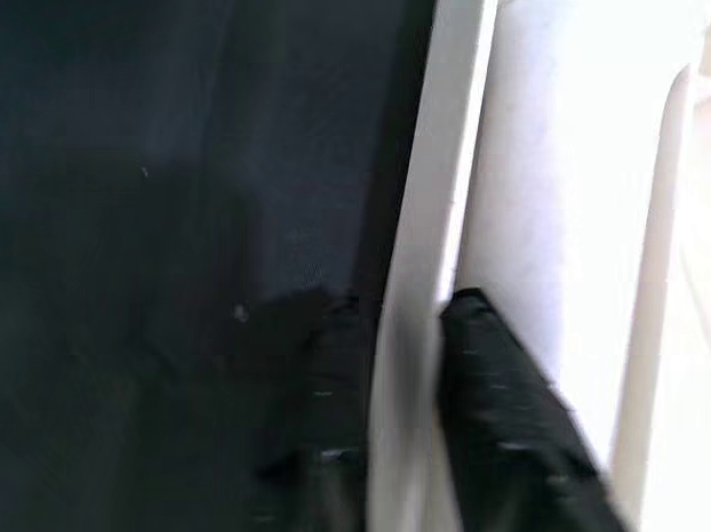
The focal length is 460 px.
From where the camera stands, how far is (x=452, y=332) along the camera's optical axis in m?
0.081

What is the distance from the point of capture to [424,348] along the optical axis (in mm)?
88

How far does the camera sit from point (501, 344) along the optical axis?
74 mm

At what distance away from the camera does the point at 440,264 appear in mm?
91

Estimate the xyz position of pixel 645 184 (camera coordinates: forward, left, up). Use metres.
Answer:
(0.103, -0.065, 0.018)

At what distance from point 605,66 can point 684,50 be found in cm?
2.5

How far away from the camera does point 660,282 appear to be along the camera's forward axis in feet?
0.340

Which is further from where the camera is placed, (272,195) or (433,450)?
(272,195)

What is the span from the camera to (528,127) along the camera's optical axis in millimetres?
99

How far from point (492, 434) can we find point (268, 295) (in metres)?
0.080

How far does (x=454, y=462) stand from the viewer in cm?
7.6

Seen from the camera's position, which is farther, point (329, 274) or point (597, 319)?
point (329, 274)

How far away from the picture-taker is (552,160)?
97mm

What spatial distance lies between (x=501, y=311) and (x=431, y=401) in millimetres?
24

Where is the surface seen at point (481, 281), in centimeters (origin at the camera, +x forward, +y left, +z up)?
(9.6, -2.6, -0.3)

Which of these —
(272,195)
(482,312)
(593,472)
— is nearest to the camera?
(593,472)

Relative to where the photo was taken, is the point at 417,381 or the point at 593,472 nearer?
the point at 593,472

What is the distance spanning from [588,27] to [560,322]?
0.066 m

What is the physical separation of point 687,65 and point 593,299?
6.4 cm

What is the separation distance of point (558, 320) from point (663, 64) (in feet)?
0.219

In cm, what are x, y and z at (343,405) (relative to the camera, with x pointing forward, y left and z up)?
(6.5, 0.2, -1.9)

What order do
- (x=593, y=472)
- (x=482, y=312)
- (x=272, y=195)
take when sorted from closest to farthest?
(x=593, y=472)
(x=482, y=312)
(x=272, y=195)

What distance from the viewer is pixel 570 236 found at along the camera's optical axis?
0.312ft
